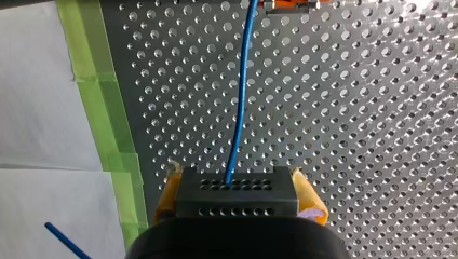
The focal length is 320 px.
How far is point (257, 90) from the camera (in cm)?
36.5
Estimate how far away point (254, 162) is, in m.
0.40
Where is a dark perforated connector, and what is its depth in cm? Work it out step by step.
Location: (236, 204)
Endpoints: (177, 192), (295, 191)
Apparent span = sqrt((295 - 177)^2 + (192 - 191)^2) = 118 px
Physical span: about 4.3 cm
Depth = focal length * physical span / apparent span = 320 * 4.3 / 118 = 11.7 cm
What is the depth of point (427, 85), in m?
0.34
